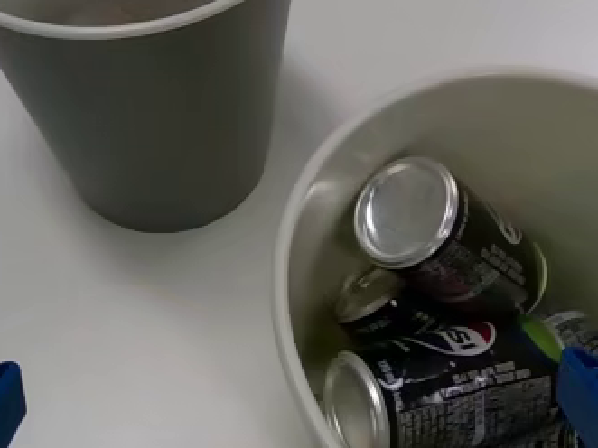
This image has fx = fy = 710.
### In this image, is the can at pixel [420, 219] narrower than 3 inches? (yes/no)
Yes

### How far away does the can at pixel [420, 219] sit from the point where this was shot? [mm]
311 millimetres

